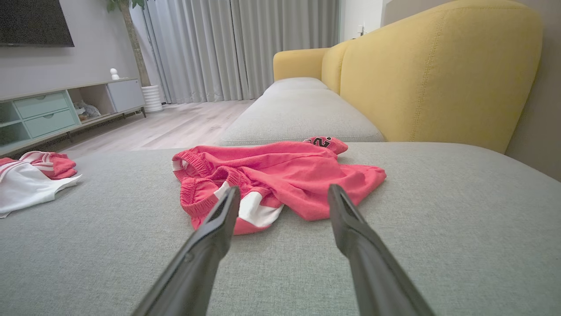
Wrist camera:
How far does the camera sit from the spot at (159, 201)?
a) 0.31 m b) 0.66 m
a
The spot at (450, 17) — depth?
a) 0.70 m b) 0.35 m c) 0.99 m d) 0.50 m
d
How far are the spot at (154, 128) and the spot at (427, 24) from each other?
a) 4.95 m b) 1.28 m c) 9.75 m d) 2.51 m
d
